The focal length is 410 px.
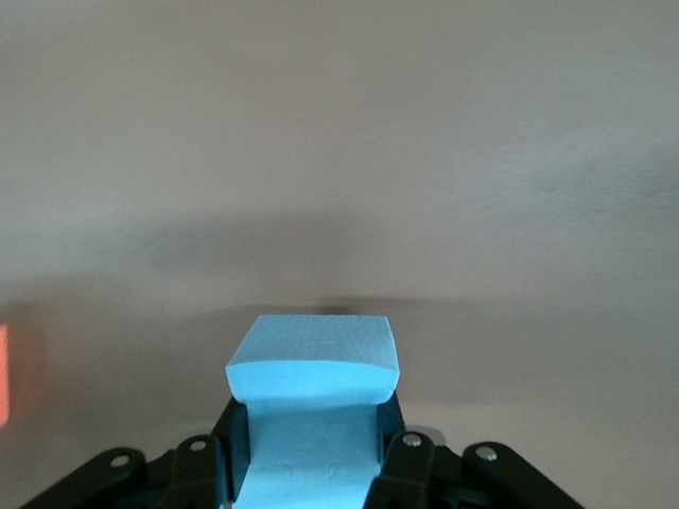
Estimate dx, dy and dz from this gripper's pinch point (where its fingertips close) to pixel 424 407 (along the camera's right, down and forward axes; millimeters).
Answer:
(59, 28, 73)

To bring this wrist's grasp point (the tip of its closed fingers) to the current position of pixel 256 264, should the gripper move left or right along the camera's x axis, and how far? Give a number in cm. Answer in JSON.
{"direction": "left", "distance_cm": 3.8}

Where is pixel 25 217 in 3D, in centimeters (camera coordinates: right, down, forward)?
(-18.8, -2.3, 24.1)

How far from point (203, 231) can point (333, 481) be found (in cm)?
15.5

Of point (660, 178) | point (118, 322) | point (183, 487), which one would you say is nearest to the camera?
point (183, 487)

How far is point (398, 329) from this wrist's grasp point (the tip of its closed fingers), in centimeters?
8.4

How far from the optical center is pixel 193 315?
0.240 meters

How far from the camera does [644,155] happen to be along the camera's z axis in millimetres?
216

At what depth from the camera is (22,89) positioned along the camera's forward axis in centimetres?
23.5

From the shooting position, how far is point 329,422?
0.442 feet

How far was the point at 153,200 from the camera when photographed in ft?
0.772

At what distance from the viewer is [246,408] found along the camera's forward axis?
0.140m

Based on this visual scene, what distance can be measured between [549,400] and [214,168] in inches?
9.09

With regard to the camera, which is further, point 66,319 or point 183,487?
point 66,319

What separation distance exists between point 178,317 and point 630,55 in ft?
0.937

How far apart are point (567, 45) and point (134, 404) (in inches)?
12.56

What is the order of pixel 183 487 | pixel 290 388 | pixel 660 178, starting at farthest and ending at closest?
pixel 660 178 > pixel 290 388 > pixel 183 487

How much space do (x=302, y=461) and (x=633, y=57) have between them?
250 millimetres

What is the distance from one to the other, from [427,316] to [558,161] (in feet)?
0.360

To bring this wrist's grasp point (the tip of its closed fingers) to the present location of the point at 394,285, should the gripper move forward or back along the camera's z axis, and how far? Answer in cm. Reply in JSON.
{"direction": "forward", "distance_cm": 6.7}

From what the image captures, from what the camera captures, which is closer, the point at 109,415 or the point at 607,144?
the point at 607,144

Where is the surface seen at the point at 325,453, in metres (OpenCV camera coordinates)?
(-0.005, 0.064, 0.133)

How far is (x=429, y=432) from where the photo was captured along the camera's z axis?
9.34 inches

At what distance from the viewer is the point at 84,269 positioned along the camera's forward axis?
0.794 feet

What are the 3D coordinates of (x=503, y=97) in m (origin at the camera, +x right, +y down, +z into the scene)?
(0.086, -0.085, 0.218)

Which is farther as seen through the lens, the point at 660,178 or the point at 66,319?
the point at 66,319

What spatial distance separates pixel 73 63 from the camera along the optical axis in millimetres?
231
